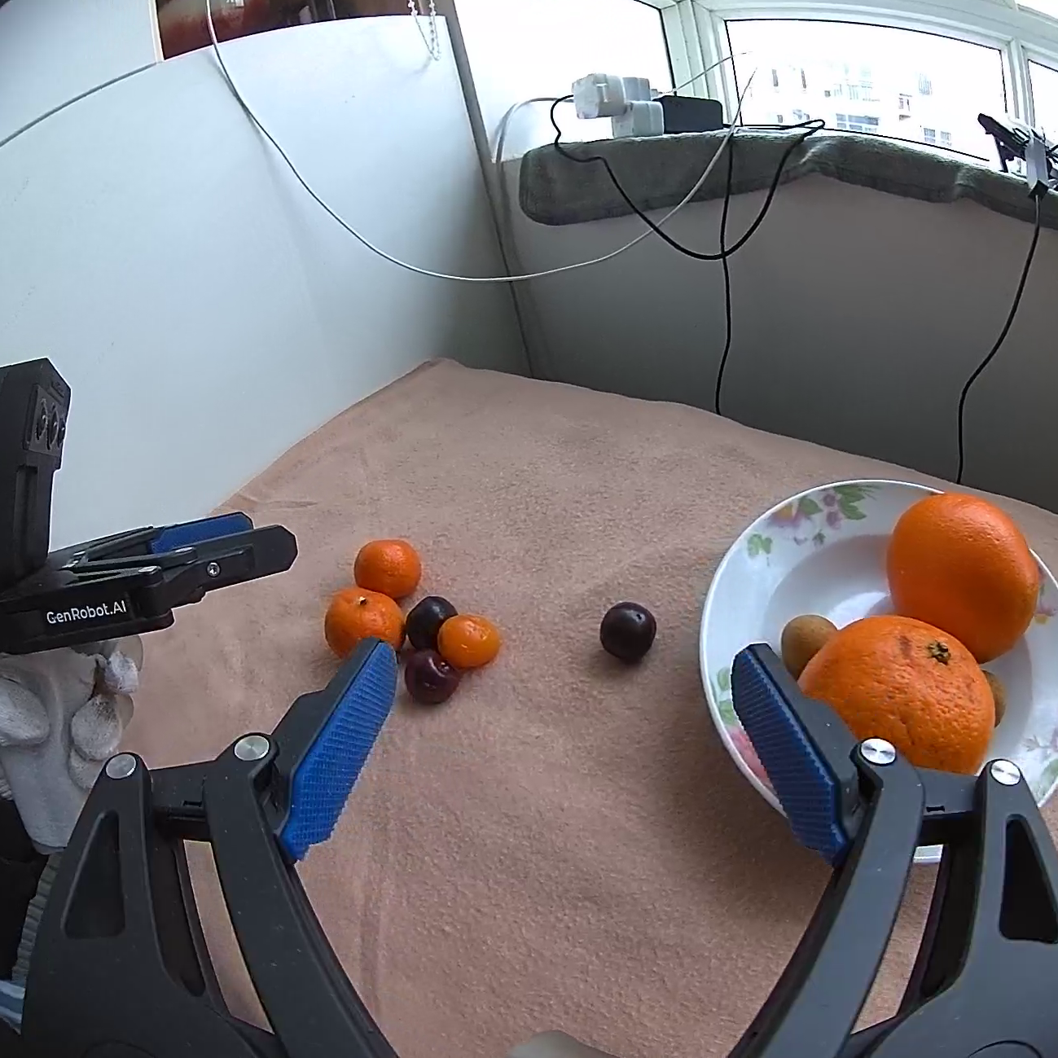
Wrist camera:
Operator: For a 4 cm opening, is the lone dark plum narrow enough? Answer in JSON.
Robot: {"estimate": true}
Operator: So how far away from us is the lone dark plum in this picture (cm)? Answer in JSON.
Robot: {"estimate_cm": 20.4}
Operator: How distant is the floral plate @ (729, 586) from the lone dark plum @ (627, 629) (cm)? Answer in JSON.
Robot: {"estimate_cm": 4.6}
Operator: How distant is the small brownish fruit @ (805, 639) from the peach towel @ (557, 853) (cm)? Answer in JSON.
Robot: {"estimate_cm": 12.2}
